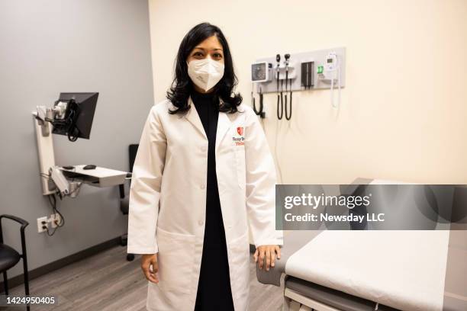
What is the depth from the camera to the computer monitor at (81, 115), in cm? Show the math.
Edges: (77, 92), (77, 138)
Real size parallel to the image plane ~ 29.3 cm
Size in the image = 138 - 92 = 46 px
Focal length ~ 310 px
Distance = focal length * real size / size in the image = 310 * 29.3 / 46 = 197.5 cm
